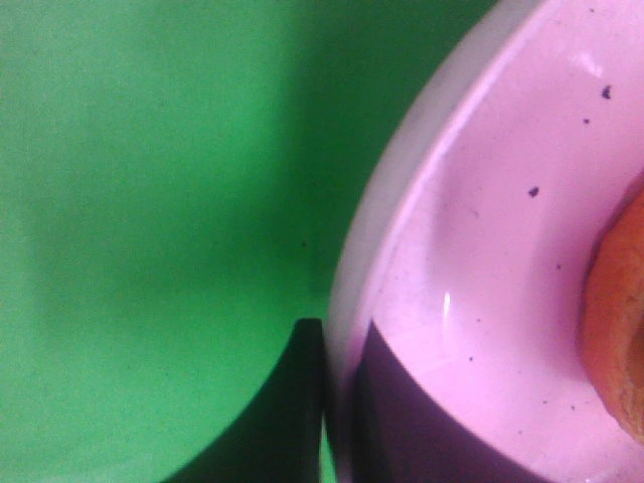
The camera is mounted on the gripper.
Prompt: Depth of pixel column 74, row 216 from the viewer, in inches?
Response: 4.8 in

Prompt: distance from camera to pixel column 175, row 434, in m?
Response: 0.146 m

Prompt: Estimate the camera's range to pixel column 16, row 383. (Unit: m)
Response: 0.129 m

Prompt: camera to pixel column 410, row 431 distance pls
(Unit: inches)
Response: 2.8 in

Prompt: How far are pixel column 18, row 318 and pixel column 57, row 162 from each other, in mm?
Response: 40 mm

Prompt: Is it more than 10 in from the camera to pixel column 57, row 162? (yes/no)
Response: No

